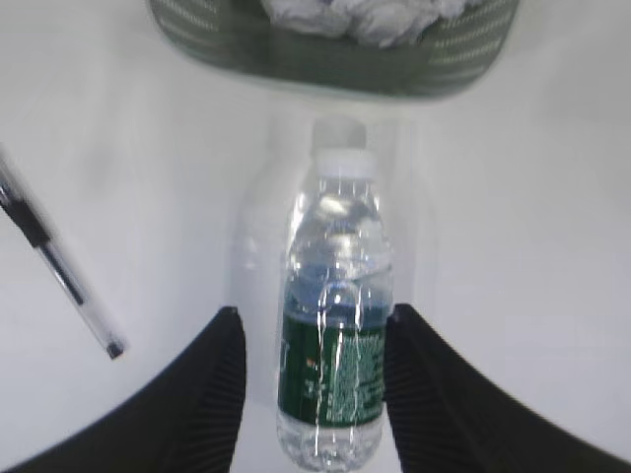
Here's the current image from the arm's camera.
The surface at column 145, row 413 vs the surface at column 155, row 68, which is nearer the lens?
The surface at column 145, row 413.
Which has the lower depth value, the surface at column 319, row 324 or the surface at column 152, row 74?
The surface at column 319, row 324.
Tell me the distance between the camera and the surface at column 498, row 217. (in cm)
Approx. 29.4 centimeters.
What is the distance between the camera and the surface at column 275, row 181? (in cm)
Approx. 29.0 centimeters.
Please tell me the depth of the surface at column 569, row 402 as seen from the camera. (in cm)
Approx. 31.0 centimeters.
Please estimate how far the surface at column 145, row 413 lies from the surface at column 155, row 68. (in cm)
Approx. 24.8 centimeters.
